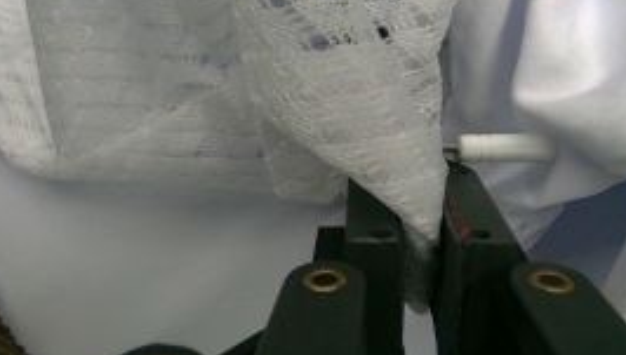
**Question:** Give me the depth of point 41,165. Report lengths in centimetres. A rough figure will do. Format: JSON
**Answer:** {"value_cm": 14}

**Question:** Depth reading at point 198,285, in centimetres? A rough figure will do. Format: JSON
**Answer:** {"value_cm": 14}

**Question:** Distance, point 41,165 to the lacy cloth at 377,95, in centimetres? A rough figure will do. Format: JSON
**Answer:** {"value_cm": 10}

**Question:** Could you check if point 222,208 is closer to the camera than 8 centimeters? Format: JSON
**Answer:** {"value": false}

